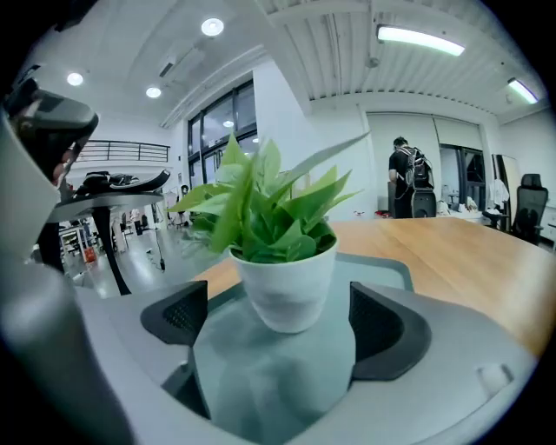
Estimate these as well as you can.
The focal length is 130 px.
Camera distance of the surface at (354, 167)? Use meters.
2.231 m
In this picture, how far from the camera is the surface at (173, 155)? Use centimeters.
446.9 cm
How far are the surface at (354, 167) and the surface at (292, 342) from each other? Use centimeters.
283.6 cm
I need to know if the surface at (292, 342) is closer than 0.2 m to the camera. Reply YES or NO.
YES
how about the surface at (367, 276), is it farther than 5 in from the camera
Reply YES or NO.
YES
